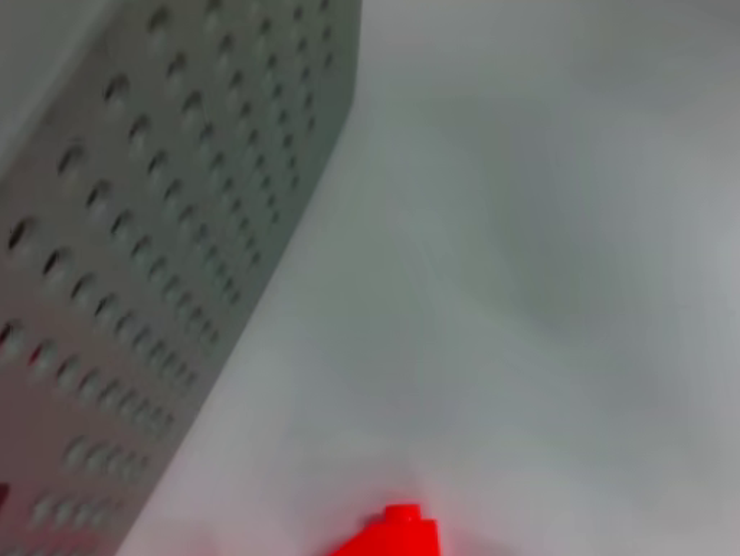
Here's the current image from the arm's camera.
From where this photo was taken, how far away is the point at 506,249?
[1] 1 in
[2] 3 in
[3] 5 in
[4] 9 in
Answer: 4
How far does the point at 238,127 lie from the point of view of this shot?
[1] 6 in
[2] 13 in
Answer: 1
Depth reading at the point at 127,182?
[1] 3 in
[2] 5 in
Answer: 2
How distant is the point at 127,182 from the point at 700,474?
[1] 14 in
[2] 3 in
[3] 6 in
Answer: 3
